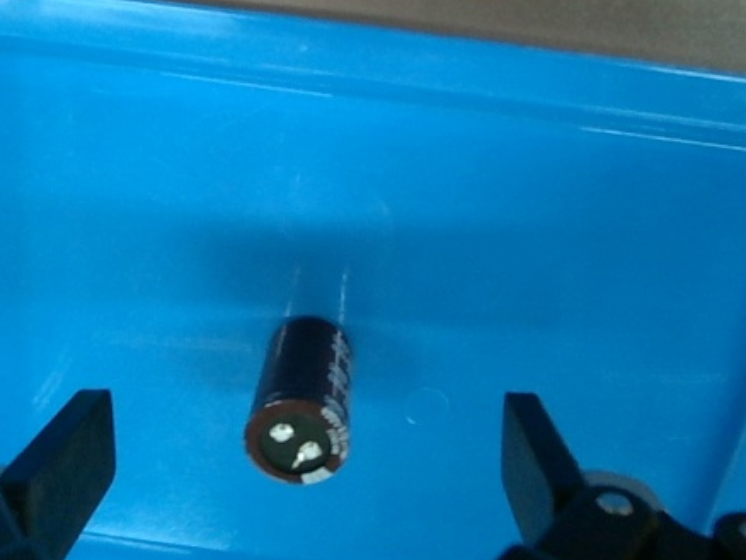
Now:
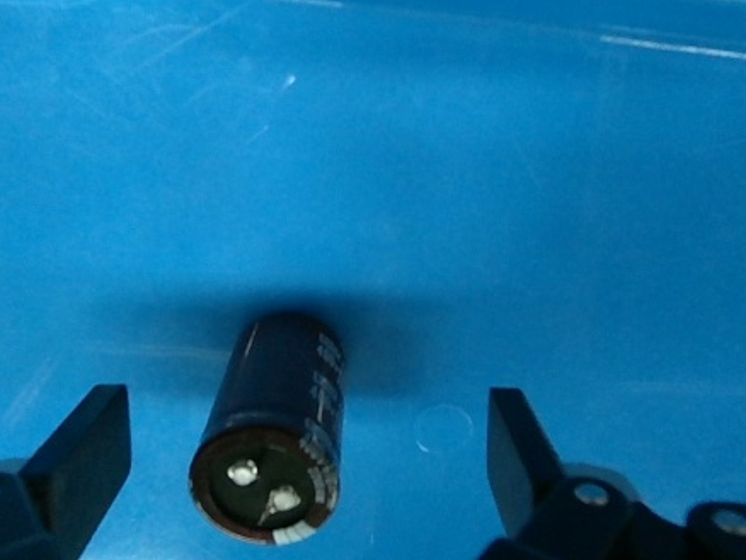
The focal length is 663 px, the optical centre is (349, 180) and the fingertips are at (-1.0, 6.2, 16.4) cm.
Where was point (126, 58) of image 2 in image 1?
[192, 133]
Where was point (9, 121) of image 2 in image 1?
[104, 176]
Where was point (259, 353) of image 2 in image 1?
[289, 349]
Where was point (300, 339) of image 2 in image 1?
[319, 339]
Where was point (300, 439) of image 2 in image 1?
[322, 410]
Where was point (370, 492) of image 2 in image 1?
[370, 447]
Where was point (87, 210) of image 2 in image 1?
[157, 241]
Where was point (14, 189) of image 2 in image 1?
[104, 226]
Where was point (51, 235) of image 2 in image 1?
[131, 260]
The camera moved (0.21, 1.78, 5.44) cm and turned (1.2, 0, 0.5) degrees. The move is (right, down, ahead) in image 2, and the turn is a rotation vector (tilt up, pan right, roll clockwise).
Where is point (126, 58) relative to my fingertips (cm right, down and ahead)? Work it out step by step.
Same point in image 1: (192, 133)
Lens distortion: small
Without the rotation = (192, 133) rotated by (-1.2, 0, -0.5) degrees = (192, 148)
Parallax in y = 148 - 58 = 90 px
Pixels from centre = 148 - 180 = -32 px
Depth = (focal length * move down - pixels from centre * move ahead) / parallax = (663 * 1.78 - (-32) * 5.44) / 90 = (1180.14 - (-174.08)) / 90 = 1354.22 / 90 = 15.0 cm
Right of the camera = (x - centre x) * depth / focal length = (126 - 349) * 15.0 / 663 = -5.0 cm
Down from the camera = (y - centre y) * depth / focal length = (58 - 180) * 15.0 / 663 = -2.8 cm
From the fingertips = (right, down, depth) - fingertips = (-5.0, -2.8, 15.0) - (-1.0, 6.2, 16.4) = (-4.0, -9.0, -1.4) cm
Would closing now pinch that exact spot? no
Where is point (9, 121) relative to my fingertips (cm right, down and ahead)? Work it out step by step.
Same point in image 1: (104, 176)
Lens distortion: small
Without the rotation = (104, 176) rotated by (-1.2, 0, -0.5) degrees = (104, 192)
Parallax in x = 104 - 9 = 95 px
Pixels from centre = 104 - 349 = -245 px
Depth = (focal length * move right - pixels from centre * move ahead) / parallax = (663 * 0.21 - (-245) * 5.44) / 95 = (139.23 - (-1332.8)) / 95 = 1472.03 / 95 = 15.5 cm
Right of the camera = (x - centre x) * depth / focal length = (9 - 349) * 15.5 / 663 = -7.9 cm
Down from the camera = (y - centre y) * depth / focal length = (121 - 180) * 15.5 / 663 = -1.4 cm
From the fingertips = (right, down, depth) - fingertips = (-7.9, -1.4, 15.5) - (-1.0, 6.2, 16.4) = (-6.9, -7.6, -0.9) cm
Would closing now pinch that exact spot? no
